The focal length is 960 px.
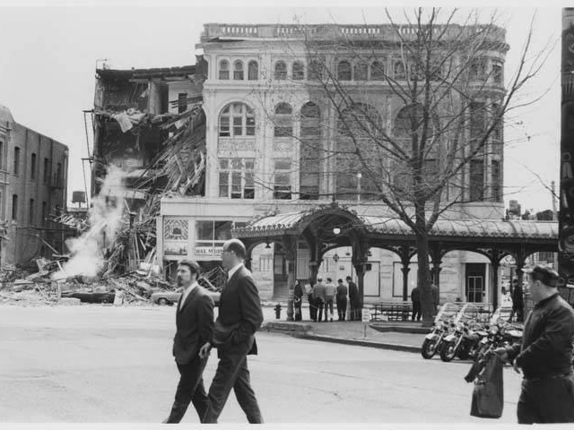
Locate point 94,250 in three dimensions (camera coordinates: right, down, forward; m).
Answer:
(-11.90, 2.19, 59.29)

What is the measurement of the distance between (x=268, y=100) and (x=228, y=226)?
7.57 meters

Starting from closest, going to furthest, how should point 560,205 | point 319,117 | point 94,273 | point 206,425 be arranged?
1. point 206,425
2. point 560,205
3. point 319,117
4. point 94,273

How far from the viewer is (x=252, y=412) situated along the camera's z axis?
32.0ft

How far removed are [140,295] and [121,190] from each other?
11.6 m

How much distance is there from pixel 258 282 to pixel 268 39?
1327 centimetres

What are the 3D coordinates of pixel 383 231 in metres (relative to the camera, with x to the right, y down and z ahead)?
(3.20, 0.55, 31.84)

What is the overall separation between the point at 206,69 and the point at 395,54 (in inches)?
936

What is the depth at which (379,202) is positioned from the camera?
48318 mm

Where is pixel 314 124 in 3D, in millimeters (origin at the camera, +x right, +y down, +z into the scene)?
(943, -3108, 33102)

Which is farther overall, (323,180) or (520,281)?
(323,180)

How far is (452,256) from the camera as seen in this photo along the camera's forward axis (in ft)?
178

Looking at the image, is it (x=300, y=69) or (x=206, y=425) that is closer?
(x=206, y=425)

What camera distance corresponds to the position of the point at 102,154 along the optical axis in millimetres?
61413

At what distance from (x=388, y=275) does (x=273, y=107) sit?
475 inches

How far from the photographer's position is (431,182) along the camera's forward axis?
28.1 m

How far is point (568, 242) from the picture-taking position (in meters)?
16.3

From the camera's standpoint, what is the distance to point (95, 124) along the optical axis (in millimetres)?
60380

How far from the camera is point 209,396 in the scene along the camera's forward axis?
949 centimetres

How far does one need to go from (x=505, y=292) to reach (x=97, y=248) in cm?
2789

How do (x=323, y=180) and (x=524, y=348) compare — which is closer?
(x=524, y=348)

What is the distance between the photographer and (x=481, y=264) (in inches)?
2165

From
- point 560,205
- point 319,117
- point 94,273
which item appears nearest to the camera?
point 560,205
